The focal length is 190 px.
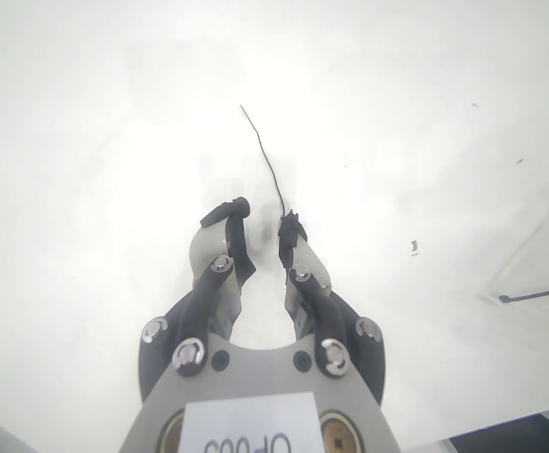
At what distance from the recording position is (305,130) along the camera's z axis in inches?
4.68

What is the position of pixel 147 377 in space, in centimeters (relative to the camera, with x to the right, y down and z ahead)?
(-3.7, 4.8, 6.1)

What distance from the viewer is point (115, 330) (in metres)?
0.17

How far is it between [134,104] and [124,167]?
0.132 ft

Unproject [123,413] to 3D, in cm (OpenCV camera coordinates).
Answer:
(-15.0, 20.1, 20.4)

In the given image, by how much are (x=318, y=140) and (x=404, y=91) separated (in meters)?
0.05

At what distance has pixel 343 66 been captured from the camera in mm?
109

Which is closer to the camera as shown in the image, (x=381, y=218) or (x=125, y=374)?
(x=381, y=218)

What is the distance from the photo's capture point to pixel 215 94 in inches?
4.56

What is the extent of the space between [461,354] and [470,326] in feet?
0.09

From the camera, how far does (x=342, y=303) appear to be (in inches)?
3.31

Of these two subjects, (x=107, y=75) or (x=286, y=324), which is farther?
(x=286, y=324)

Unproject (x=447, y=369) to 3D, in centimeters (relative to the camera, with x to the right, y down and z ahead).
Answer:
(15.8, 12.4, 16.5)

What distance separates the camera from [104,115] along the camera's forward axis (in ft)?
0.40

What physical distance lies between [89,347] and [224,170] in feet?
0.69

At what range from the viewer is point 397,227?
133 mm

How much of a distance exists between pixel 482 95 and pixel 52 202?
0.29 m

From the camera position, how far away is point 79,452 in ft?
0.75

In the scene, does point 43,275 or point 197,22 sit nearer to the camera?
point 197,22

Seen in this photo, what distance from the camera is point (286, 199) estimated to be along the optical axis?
0.13 metres

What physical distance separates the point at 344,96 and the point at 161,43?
11.0cm

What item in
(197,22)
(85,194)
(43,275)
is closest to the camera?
(197,22)

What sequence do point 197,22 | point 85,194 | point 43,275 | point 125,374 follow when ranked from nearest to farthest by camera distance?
point 197,22, point 85,194, point 43,275, point 125,374
